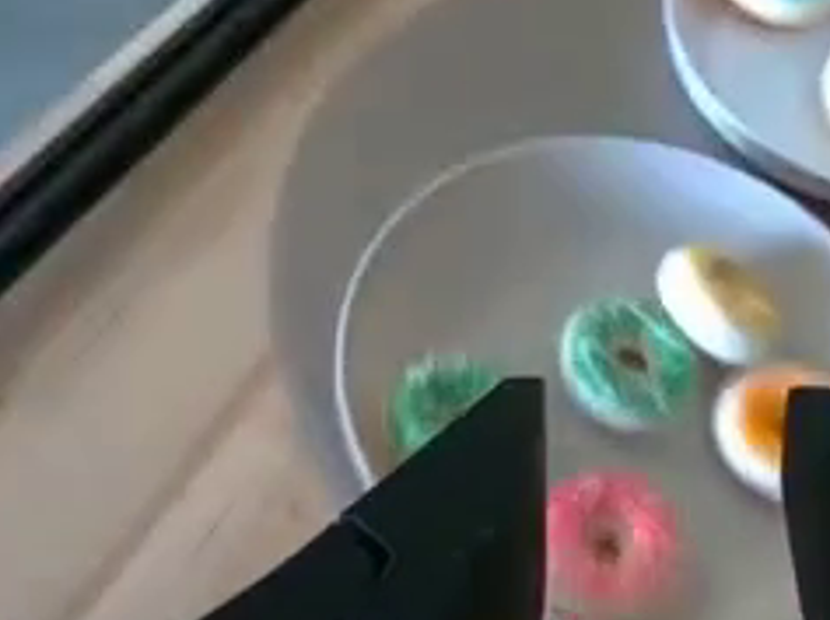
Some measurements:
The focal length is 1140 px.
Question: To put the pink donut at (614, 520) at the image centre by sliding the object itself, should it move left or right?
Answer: left

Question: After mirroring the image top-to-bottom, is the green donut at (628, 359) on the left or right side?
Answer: right

